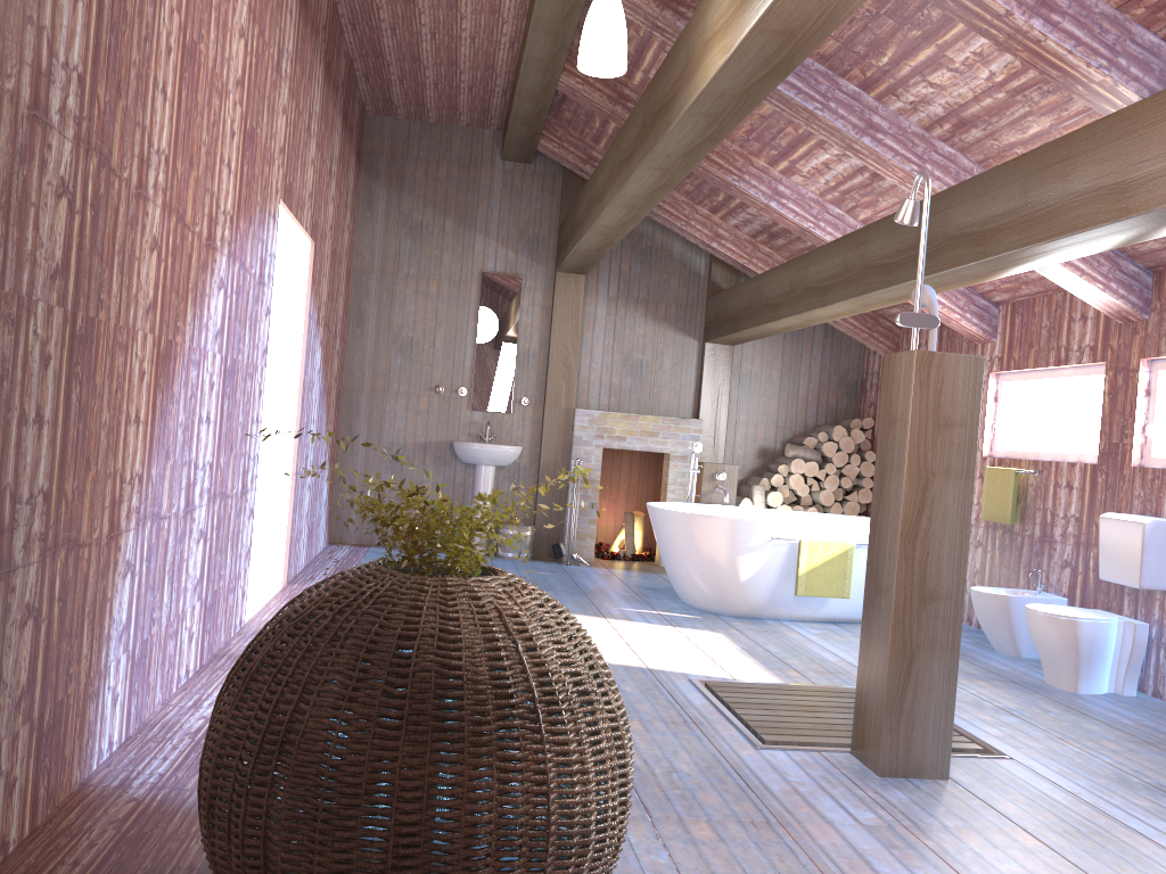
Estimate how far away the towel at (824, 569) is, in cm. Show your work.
Endpoints: (797, 569), (852, 569)
Actual span ~ 34.5 cm
Span in pixels = 852 - 797 = 55 px
Focal length ~ 1010 px
Distance = focal length * actual span / span in pixels = 1010 * 34.5 / 55 = 633.5 cm
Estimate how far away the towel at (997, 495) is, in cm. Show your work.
Endpoints: (1001, 466), (997, 522)
Actual span ~ 36.4 cm
Span in pixels = sqrt((1001 - 997)**2 + (522 - 466)**2) = 56 px
Distance = focal length * actual span / span in pixels = 1010 * 36.4 / 56 = 656.5 cm
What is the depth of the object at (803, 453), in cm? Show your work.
Endpoints: (784, 449), (821, 456)
Actual span ~ 32.6 cm
Span in pixels = sqrt((821 - 784)**2 + (456 - 449)**2) = 38 px
Distance = focal length * actual span / span in pixels = 1010 * 32.6 / 38 = 866.5 cm
